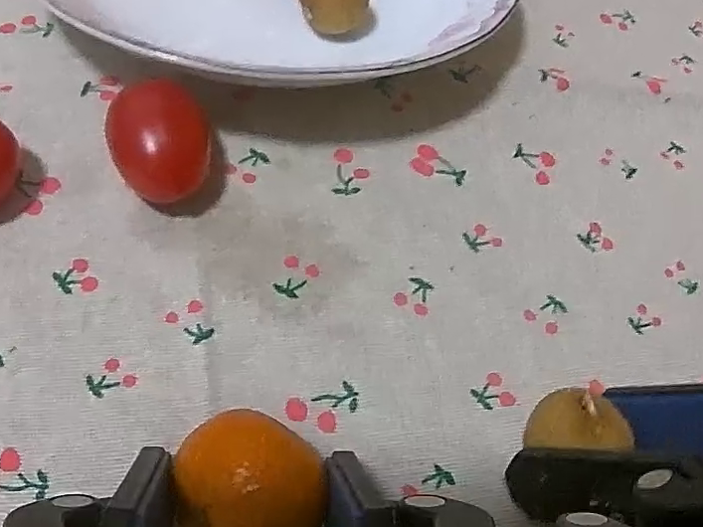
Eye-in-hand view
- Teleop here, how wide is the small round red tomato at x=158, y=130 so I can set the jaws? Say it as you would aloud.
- three centimetres
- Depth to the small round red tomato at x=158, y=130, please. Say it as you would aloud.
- twenty centimetres
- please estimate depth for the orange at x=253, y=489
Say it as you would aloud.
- fourteen centimetres
